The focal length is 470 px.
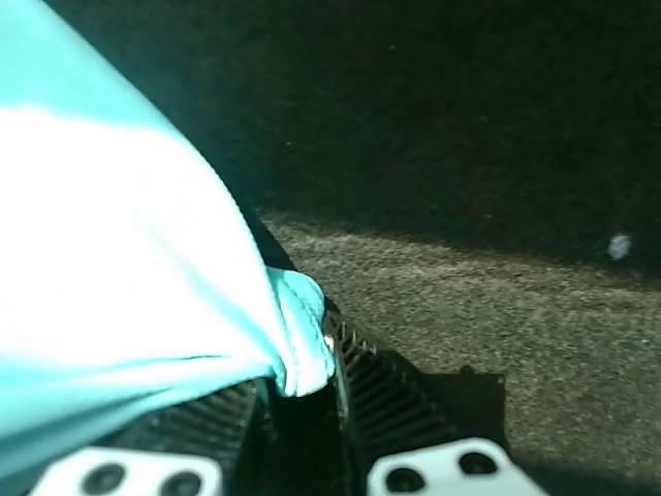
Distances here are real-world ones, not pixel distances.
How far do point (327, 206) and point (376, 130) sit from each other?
0.029m

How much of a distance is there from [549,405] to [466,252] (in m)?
0.061

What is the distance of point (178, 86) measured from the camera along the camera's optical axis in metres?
0.150

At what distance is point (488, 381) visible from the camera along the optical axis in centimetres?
16.0

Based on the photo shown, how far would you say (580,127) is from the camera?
0.474 feet

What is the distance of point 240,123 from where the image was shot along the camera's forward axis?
0.495ft

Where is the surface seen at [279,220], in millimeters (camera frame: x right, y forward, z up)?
(-16, 155, 7)

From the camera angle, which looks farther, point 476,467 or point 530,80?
point 530,80

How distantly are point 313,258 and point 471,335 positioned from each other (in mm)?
59

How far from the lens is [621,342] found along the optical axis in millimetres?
155

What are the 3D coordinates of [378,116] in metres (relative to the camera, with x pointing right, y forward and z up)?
(0.016, 0.148, 0.040)

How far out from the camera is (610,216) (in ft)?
0.486

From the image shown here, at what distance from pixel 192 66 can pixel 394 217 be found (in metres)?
0.080

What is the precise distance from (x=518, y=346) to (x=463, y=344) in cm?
1.9

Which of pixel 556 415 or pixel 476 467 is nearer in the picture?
pixel 476 467

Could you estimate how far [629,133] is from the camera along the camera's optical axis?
144 mm

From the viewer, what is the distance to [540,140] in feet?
0.478

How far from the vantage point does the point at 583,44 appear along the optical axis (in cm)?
14.1

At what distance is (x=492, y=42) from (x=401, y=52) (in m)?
0.027

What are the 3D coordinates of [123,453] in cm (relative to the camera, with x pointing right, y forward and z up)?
(-3.4, 7.8, -3.5)

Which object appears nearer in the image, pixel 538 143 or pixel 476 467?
pixel 476 467
